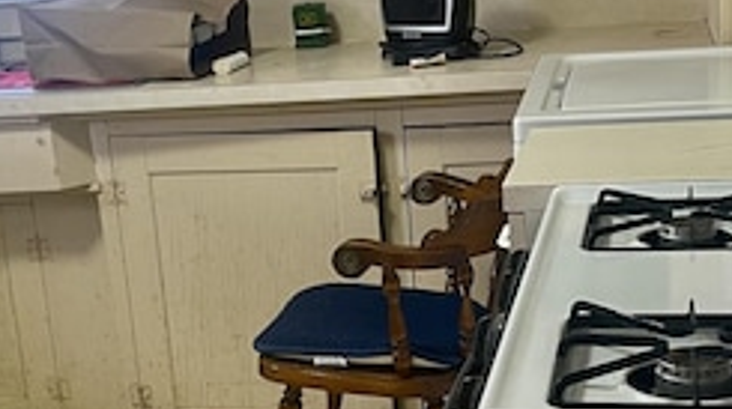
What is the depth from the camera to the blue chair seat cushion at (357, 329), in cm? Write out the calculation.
Opposite edges: (253, 341), (461, 348)
True size across the line of sight ≈ 35.4 cm
Size in pixels = √((461 − 253)² + (348 − 341)²) = 208 px
Focal length ≈ 1460 px
Depth = focal length × true size ÷ size in pixels = 1460 × 35.4 ÷ 208 = 248.5 cm
